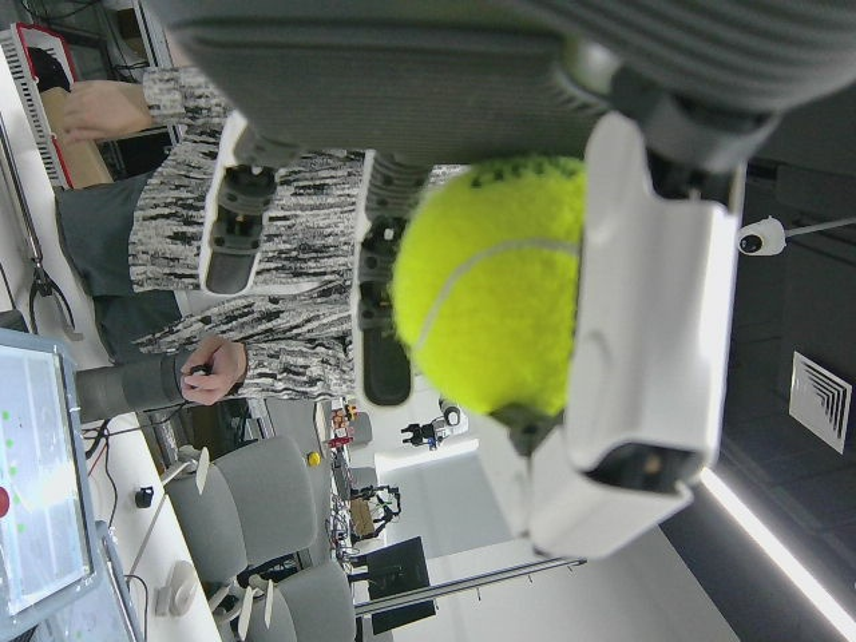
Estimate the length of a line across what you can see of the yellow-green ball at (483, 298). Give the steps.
Actual size ≈ 4.3 cm
Edges: (474, 410), (495, 163)
Size in pixels = sqrt((495 - 474)^2 + (410 - 163)^2) = 248 px
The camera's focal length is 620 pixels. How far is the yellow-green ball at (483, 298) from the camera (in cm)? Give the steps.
Distance = focal length * actual size / size in pixels = 620 * 4.3 / 248 = 10.8 cm
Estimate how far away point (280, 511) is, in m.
2.250
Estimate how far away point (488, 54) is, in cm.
7.9
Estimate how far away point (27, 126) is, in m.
1.074
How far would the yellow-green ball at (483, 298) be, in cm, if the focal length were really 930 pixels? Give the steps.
Distance = focal length * actual size / size in pixels = 930 * 4.3 / 248 = 16.1 cm
